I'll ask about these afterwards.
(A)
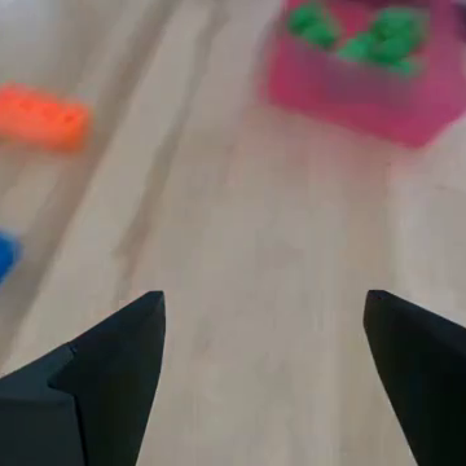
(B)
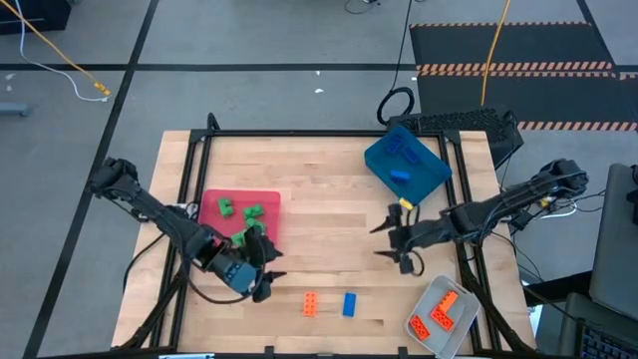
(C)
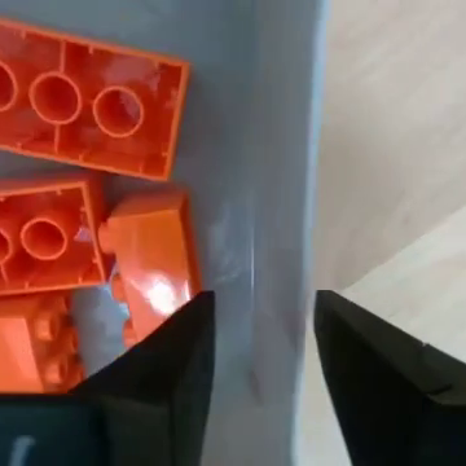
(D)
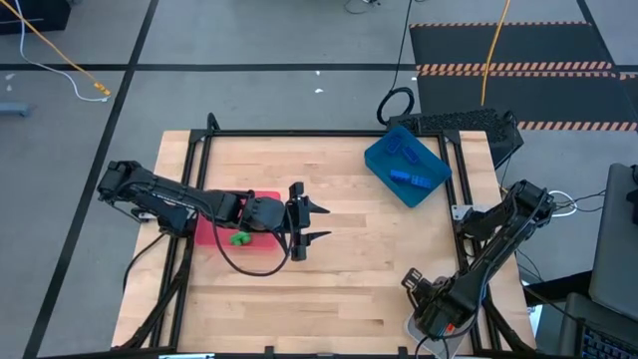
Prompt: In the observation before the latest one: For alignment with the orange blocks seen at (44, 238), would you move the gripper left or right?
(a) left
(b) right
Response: a

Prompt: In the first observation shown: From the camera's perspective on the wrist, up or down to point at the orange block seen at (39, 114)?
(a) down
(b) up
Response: b

